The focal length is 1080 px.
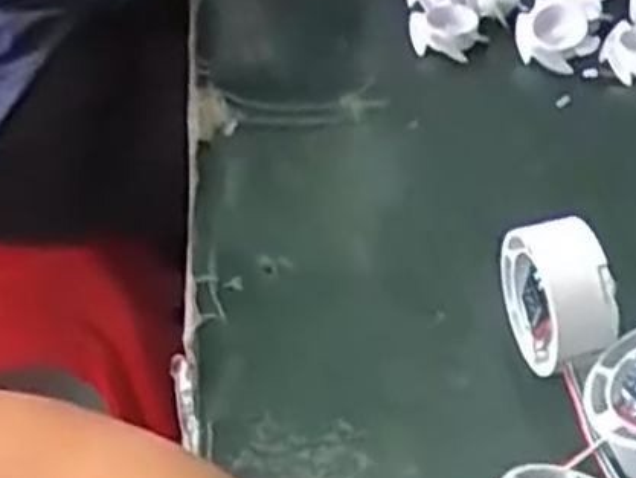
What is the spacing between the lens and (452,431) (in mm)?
386

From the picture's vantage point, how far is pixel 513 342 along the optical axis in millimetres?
406

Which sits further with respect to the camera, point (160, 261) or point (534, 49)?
point (160, 261)

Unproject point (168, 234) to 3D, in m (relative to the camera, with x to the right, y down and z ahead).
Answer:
(-0.107, -0.003, 0.790)

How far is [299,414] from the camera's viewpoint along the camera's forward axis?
0.388 m

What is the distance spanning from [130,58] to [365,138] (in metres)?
0.177

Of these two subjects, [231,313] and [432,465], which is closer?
[432,465]

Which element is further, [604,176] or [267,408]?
[604,176]

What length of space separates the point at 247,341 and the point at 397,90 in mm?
180

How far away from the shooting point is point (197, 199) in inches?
19.28

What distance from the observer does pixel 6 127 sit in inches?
28.56

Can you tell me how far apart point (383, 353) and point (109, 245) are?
44.4 centimetres

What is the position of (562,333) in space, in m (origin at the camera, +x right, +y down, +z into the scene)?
(0.084, 0.032, 0.367)

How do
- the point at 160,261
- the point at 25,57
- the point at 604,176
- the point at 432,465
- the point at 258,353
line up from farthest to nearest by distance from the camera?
the point at 160,261, the point at 25,57, the point at 604,176, the point at 258,353, the point at 432,465

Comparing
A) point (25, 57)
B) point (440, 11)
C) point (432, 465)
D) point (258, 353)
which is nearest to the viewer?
point (432, 465)

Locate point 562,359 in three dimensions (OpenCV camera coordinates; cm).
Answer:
(8.5, 4.2, 37.4)

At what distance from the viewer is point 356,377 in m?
0.403

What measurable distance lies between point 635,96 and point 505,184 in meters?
0.088

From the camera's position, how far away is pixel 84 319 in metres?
0.903

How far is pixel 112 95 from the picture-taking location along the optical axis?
2.119ft

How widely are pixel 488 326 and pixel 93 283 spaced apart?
50.8cm

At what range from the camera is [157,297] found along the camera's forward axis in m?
0.867

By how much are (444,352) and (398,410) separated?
0.034 m
